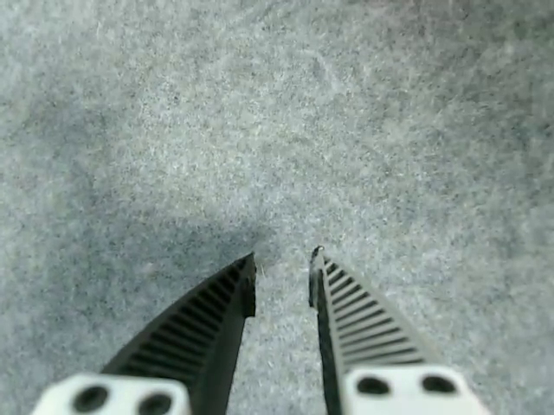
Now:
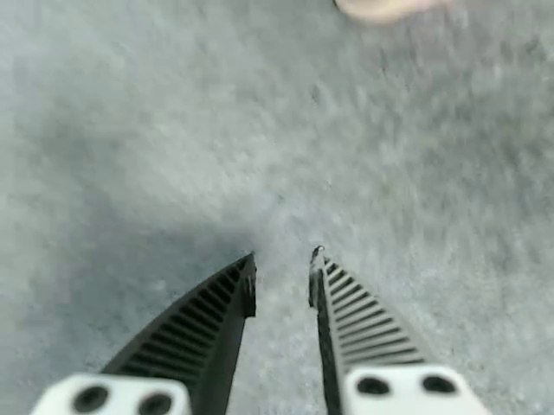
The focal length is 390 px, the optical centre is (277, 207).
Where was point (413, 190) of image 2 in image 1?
[417, 171]
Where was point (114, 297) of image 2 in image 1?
[102, 282]
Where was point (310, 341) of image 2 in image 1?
[308, 326]
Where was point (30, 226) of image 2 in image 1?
[11, 206]
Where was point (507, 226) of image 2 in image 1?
[513, 208]
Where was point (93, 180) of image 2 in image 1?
[78, 158]
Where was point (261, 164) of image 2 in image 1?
[259, 143]
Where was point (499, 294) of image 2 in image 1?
[502, 278]
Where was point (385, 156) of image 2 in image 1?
[389, 136]
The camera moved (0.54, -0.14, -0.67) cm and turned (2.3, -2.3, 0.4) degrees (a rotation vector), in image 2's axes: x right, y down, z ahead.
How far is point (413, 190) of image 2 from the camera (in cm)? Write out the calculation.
Same point in image 1: (417, 171)
Lens distortion: small
Corrected for the turn = (417, 171) rotated by (-2.3, 2.3, -0.4) degrees = (434, 185)
Parallax in x = 434 - 413 = 21 px
Pixels from centre = 434 - 277 = 157 px
Depth = (focal length × move right - pixels from centre × move ahead) / parallax = (390 × 0.54 - 157 × (-0.67)) / 21 = (210.6 - (-105.19)) / 21 = 315.79 / 21 = 15.0 cm
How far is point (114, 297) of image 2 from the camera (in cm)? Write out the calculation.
Same point in image 1: (102, 282)
Lens distortion: small
Corrected for the turn = (102, 282) rotated by (-2.3, 2.3, -0.4) degrees = (120, 298)
Parallax in x = 120 - 114 = 6 px, too small to triangulate
Estimated depth ≈ 18.4 cm
